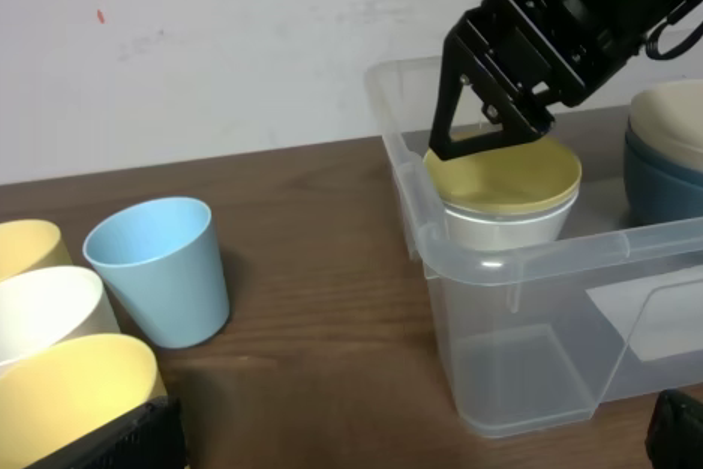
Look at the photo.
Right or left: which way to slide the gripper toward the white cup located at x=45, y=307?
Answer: Left.
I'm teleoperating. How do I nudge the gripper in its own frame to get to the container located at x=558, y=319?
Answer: 0.066 m right, then 0.049 m down, then 0.104 m forward.
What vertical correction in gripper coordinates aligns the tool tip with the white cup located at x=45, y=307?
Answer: 0.085 m down.
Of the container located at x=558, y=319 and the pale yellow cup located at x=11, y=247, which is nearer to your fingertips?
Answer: The container.
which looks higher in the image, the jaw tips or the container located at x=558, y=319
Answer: The container located at x=558, y=319.
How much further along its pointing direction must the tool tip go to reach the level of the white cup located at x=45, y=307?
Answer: 0.167 m.
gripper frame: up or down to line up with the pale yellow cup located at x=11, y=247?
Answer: Down.
